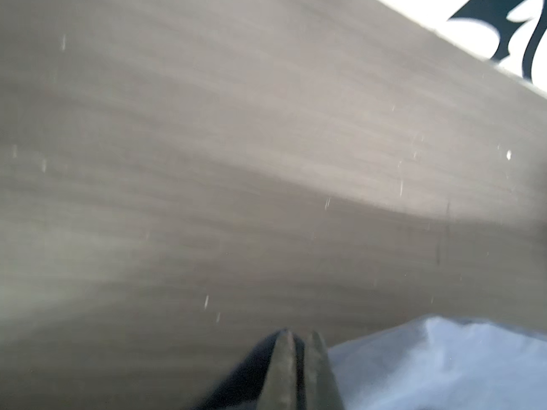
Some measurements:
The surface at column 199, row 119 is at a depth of 204 mm.
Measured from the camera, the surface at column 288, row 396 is 69 mm away.
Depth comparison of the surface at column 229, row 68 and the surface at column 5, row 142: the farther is the surface at column 229, row 68.
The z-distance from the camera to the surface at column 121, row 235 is 178 mm.
